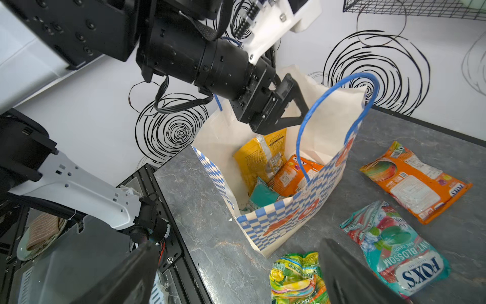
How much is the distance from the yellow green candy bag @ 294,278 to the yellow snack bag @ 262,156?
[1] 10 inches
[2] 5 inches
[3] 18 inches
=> [1]
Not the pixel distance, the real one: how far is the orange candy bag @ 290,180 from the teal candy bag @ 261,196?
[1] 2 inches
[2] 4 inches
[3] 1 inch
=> [2]
